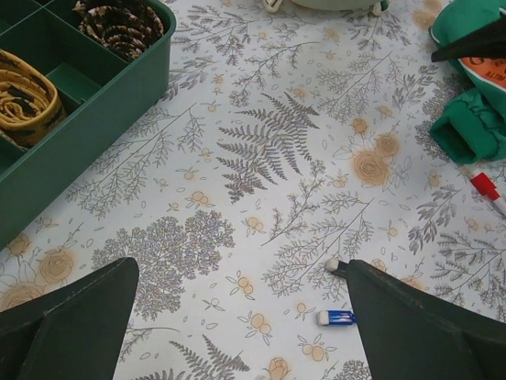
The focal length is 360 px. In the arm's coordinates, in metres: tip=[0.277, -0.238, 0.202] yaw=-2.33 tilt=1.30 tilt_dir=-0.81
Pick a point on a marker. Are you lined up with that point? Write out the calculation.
Marker: at (481, 181)
Spot straight below the gripper: (207, 328)
Gap right in the image ≈ 0.303 m
Gap up in the image ≈ 0.169 m
Image right, in the arm's axes = (cos(yaw), sin(yaw)) = (cos(-2.33), sin(-2.33)) = (-0.688, -0.725)
Image up, in the arm's axes = (-sin(yaw), cos(yaw)) = (0.725, -0.688)
Move = gap right · image right + gap up · image up = 0.303 · (-0.688, -0.725) + 0.169 · (0.725, -0.688) = (-0.086, -0.336) m
New position = tip + move = (0.277, -0.238) + (-0.086, -0.336) = (0.191, -0.574) m
Distance to move = √((-0.086)² + (-0.336)²) = 0.347 m
Lined up (within 0.02 m)? 0.347 ≥ 0.02, so no
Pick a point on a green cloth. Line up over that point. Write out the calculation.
Green cloth: at (495, 121)
Spot straight below the gripper: (207, 328)
Gap right in the image ≈ 0.314 m
Gap up in the image ≈ 0.232 m
Image right, in the arm's axes = (cos(yaw), sin(yaw)) = (cos(-2.33), sin(-2.33)) = (-0.688, -0.725)
Image up, in the arm's axes = (-sin(yaw), cos(yaw)) = (0.725, -0.688)
Move = gap right · image right + gap up · image up = 0.314 · (-0.688, -0.725) + 0.232 · (0.725, -0.688) = (-0.048, -0.387) m
New position = tip + move = (0.277, -0.238) + (-0.048, -0.387) = (0.229, -0.625) m
Distance to move = √((-0.048)² + (-0.387)²) = 0.390 m
Lined up to begin with (within 0.02 m)? 0.390 ≥ 0.02, so no
